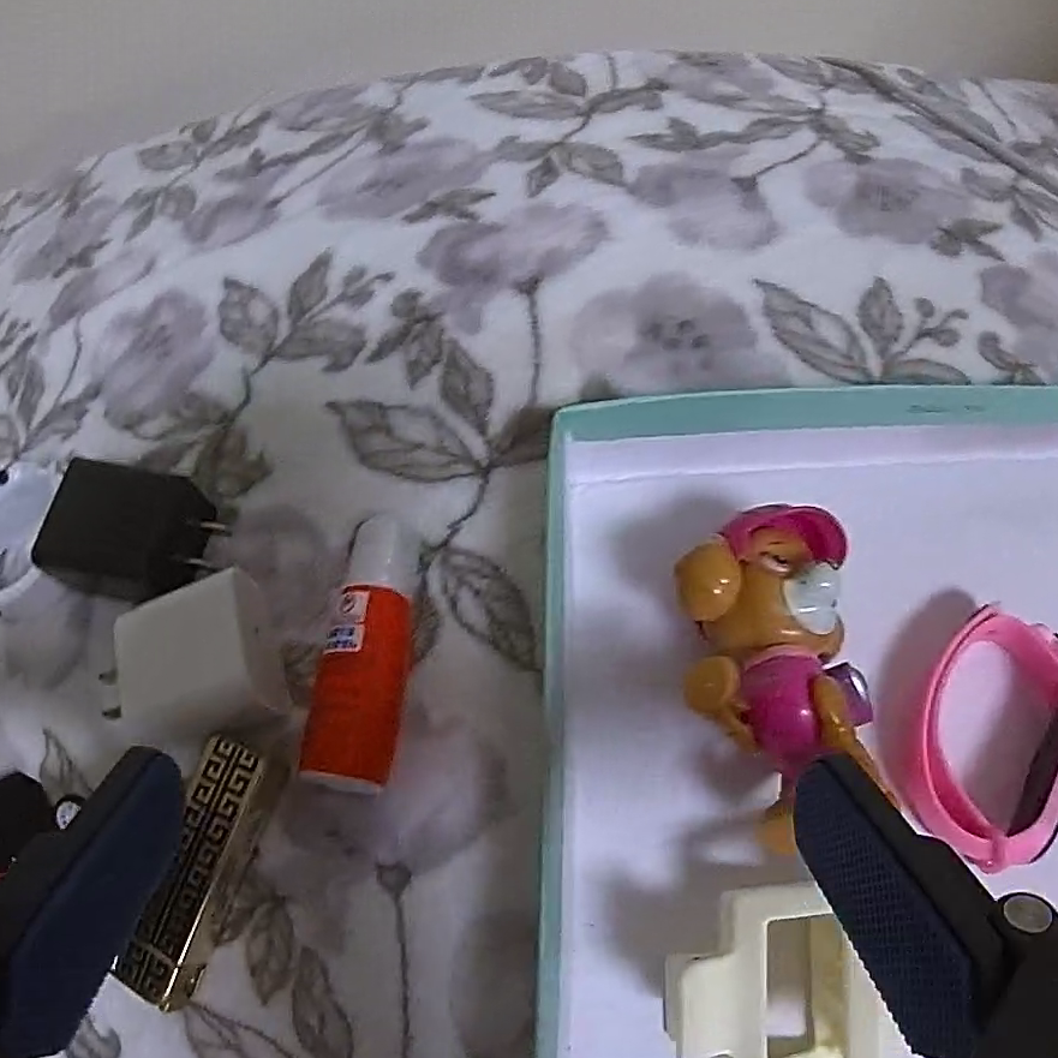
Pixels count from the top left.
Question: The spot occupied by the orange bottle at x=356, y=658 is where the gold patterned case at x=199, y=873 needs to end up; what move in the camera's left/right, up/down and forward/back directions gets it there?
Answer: 4.2 centimetres right, then 5.8 centimetres up, then 1.4 centimetres forward.

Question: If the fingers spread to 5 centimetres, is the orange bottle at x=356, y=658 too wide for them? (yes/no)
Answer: No.

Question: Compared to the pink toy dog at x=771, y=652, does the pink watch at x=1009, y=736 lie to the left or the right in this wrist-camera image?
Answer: Right.

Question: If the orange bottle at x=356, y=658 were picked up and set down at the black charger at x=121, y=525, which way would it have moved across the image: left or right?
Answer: Left.

